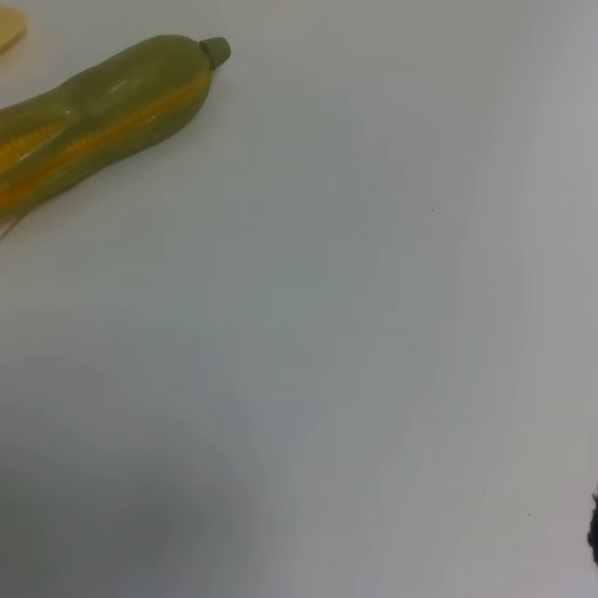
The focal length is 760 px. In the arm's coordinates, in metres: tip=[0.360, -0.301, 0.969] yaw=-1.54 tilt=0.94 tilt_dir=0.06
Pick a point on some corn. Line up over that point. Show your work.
Corn: pixel (45, 135)
Spot straight below the gripper: below the image
Error right in the image ≈ -0.118 m
Error up in the image ≈ 0.242 m
Image right, in the arm's axes = (cos(yaw), sin(yaw)) = (cos(-1.54), sin(-1.54)) = (0.031, -1.000)
Image up, in the arm's axes = (-sin(yaw), cos(yaw)) = (1.000, 0.031)
Move = error right × image right + error up × image up = -0.118 × (0.031, -1.000) + 0.242 × (1.000, 0.031) = (0.238, 0.126) m
New position = tip + move = (0.360, -0.301) + (0.238, 0.126) = (0.598, -0.175) m
Distance to move = √(0.238² + 0.126²) = 0.269 m
Lined up before the move (within 0.02 m)? 0.269 ≥ 0.02, so no
